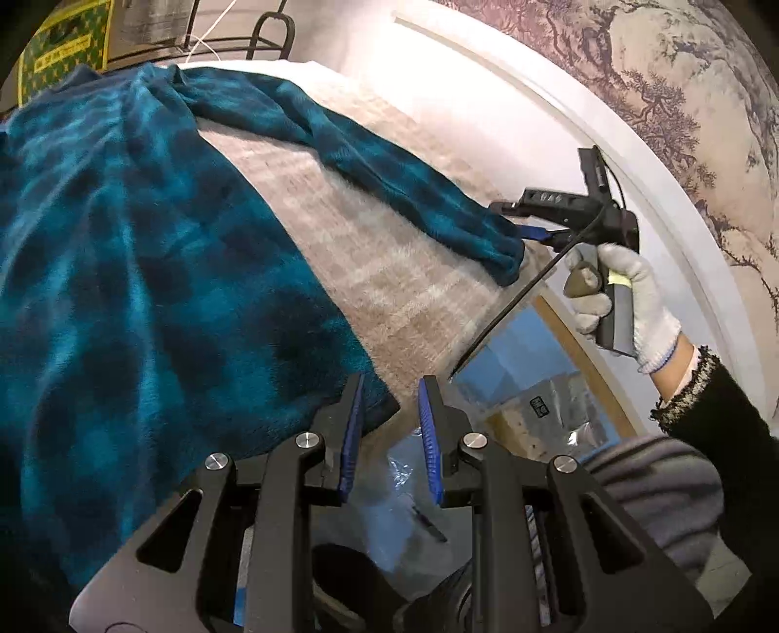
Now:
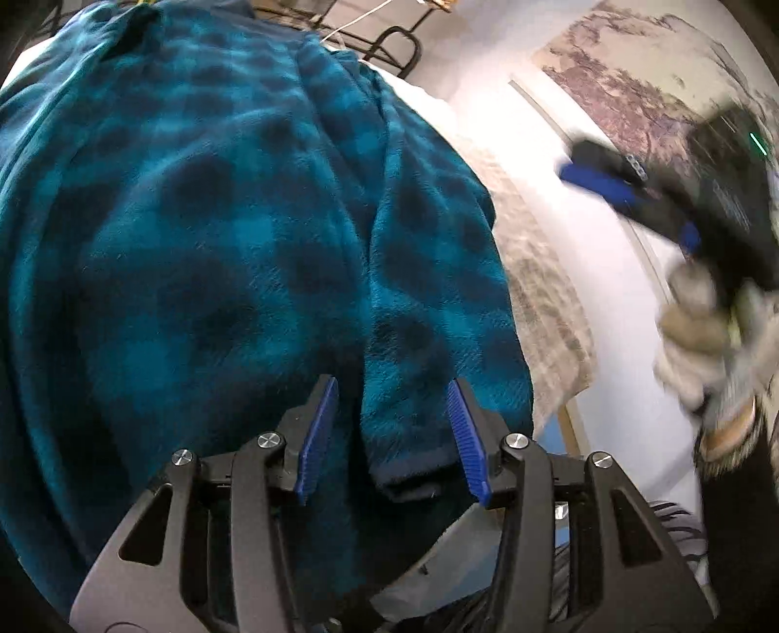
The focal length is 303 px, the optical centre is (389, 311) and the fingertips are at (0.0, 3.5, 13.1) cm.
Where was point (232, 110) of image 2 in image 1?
[58, 181]
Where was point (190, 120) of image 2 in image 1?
[30, 210]
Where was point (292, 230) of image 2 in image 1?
[80, 262]
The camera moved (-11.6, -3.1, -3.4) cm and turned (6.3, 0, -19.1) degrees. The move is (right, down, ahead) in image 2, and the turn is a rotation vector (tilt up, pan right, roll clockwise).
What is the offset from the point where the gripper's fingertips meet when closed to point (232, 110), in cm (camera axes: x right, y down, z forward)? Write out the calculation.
In image 1: (58, 181)
Lens distortion: too large to triangulate
Depth by eye ≈ 15.1 cm
Right of the camera ≈ -10.6 cm
Down from the camera ≈ -13.6 cm
Offset = (right, down, depth) - fingertips = (-10.6, -13.6, 15.1) - (0.0, 3.5, 13.1) = (-10.6, -17.1, 2.0) cm
Is that point where the fingertips would close? no
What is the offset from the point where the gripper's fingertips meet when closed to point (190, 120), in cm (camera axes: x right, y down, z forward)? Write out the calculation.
In image 1: (30, 210)
Lens distortion: too large to triangulate
Depth by eye ≈ 13.2 cm
Right of the camera ≈ -12.7 cm
Down from the camera ≈ -12.2 cm
Offset = (right, down, depth) - fingertips = (-12.7, -12.2, 13.2) - (0.0, 3.5, 13.1) = (-12.7, -15.7, 0.1) cm
Is that point where the fingertips would close? no
